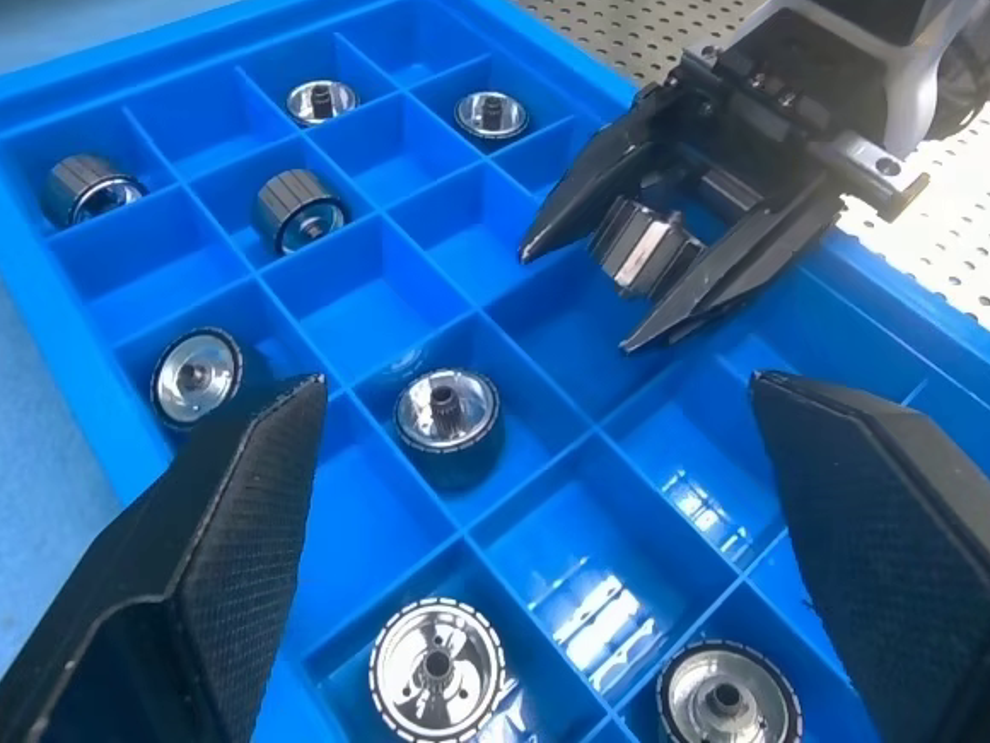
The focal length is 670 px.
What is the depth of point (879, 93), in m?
0.18
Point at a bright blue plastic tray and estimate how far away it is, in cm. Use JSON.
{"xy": [628, 496], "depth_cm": 20.3}
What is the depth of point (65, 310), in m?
0.20
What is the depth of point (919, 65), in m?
0.17
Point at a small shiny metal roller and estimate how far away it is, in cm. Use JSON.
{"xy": [86, 187], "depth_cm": 25.2}
